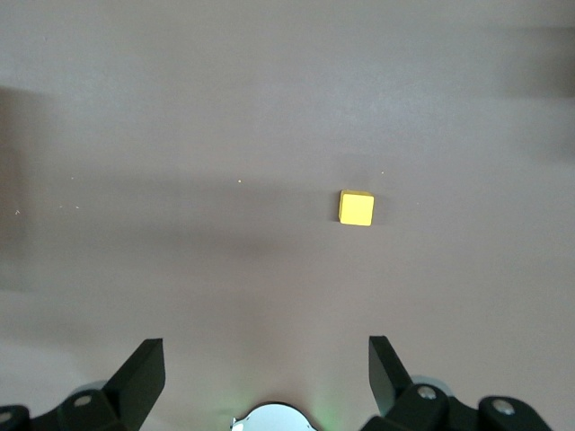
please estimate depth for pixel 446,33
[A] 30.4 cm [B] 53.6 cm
B
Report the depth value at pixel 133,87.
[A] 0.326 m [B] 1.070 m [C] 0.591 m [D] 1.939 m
C
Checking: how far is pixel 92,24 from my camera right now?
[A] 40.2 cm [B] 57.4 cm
B
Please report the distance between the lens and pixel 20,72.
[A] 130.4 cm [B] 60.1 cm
B
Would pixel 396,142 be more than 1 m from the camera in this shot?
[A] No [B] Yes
A
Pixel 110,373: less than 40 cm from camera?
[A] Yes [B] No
B
